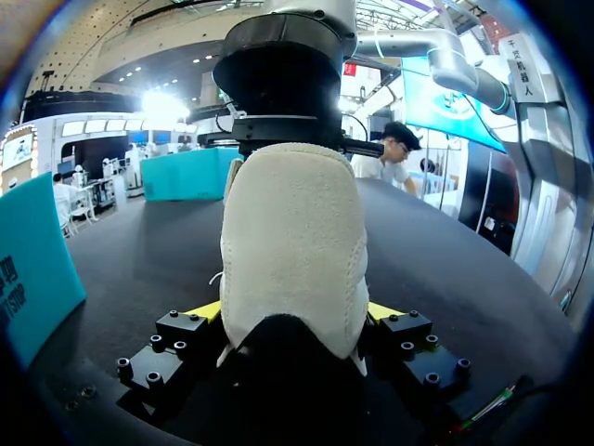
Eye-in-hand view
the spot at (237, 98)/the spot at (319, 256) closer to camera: the spot at (319, 256)
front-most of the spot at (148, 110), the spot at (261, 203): the spot at (261, 203)
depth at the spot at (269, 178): 0.08 meters
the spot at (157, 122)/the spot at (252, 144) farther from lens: the spot at (157, 122)
